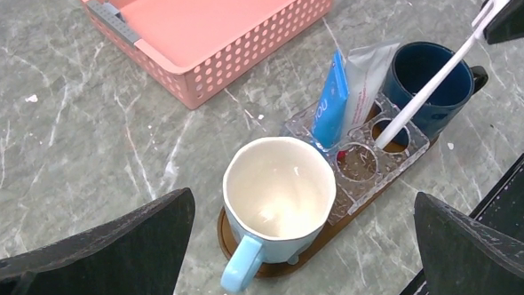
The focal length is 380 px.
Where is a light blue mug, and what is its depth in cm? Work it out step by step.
Position in the image: (279, 179)
Endpoints: (277, 262), (280, 137)
Size in the image = sqrt((280 - 277)^2 + (262 - 137)^2) = 125 px
Actual size ≈ 9.8 cm
Distance from the camera = focal length * actual size / size in the image = 380 * 9.8 / 125 = 29.8 cm
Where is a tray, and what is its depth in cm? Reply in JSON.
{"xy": [198, 3], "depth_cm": 54.2}
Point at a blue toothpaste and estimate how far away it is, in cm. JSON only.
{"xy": [331, 105], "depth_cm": 30.6}
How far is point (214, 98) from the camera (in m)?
0.473
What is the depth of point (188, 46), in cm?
50.2
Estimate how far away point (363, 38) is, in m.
0.563
